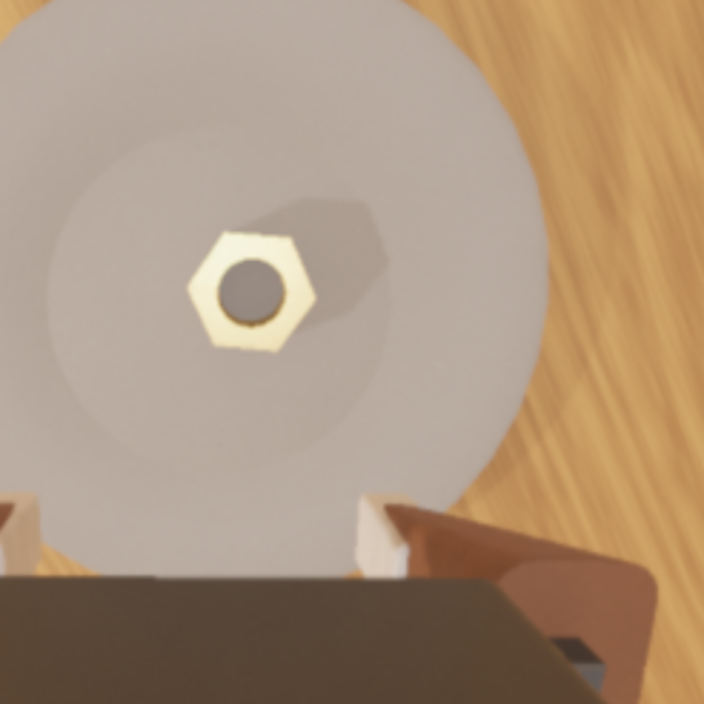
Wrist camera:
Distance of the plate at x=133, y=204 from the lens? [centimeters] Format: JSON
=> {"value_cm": 21.5}
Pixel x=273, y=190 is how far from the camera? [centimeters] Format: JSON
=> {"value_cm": 22.5}
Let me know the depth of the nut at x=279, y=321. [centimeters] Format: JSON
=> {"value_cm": 21.4}
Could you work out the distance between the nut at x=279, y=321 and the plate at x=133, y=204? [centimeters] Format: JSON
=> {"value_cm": 7.1}
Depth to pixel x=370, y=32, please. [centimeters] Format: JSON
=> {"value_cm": 21.0}
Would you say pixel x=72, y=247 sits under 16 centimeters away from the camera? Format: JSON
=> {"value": false}
